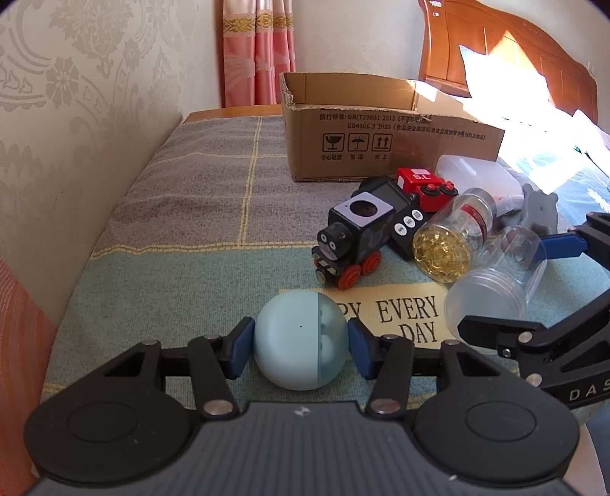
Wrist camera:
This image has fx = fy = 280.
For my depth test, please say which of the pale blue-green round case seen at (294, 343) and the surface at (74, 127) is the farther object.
surface at (74, 127)
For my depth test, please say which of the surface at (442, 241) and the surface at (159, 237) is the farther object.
surface at (159, 237)
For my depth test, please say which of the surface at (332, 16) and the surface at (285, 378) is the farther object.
surface at (332, 16)
